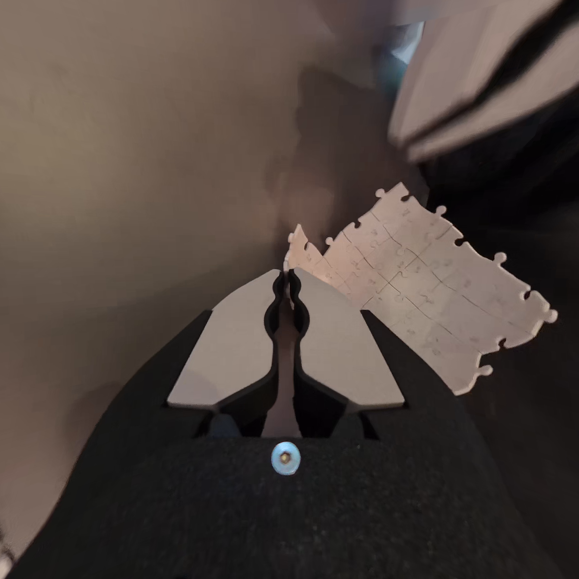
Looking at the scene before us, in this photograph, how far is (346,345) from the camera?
80 millimetres

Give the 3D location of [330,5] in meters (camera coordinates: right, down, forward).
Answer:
(0.032, -0.226, 0.193)

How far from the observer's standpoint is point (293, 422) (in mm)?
165

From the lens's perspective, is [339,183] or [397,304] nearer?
[397,304]

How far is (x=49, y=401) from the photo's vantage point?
0.302 feet

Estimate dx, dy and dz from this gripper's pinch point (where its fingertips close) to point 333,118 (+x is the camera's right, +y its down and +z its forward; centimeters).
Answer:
(3.6, -12.7, 5.1)

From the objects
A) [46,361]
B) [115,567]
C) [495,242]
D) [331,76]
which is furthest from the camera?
[495,242]

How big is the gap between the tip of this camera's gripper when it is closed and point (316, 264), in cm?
3.6

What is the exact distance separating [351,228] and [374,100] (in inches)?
5.75

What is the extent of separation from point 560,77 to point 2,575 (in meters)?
0.24

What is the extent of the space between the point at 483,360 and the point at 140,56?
1.052 ft

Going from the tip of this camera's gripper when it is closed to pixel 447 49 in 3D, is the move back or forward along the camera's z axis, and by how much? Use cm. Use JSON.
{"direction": "back", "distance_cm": 7.6}

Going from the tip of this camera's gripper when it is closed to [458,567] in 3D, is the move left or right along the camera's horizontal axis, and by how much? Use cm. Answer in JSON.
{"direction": "right", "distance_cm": 2.7}

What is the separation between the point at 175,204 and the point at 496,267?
0.18 meters

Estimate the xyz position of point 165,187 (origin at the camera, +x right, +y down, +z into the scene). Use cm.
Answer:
(-6.0, -5.0, 11.8)

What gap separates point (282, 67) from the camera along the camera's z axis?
163 mm

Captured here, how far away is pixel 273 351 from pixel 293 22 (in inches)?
8.90

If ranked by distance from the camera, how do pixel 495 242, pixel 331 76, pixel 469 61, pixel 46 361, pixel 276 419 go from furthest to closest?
1. pixel 495 242
2. pixel 331 76
3. pixel 276 419
4. pixel 46 361
5. pixel 469 61

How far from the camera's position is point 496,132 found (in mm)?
240

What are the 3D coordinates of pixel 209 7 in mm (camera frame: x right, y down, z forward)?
(-43, -154, 132)

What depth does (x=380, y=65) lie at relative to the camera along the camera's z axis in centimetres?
23.6

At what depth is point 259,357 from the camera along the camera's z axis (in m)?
0.07

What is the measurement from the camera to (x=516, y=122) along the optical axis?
8.98 inches

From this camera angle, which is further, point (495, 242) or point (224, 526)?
point (495, 242)

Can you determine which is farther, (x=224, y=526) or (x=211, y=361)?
(x=211, y=361)

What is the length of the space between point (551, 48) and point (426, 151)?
0.04m

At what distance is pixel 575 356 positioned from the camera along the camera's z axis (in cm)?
18.9
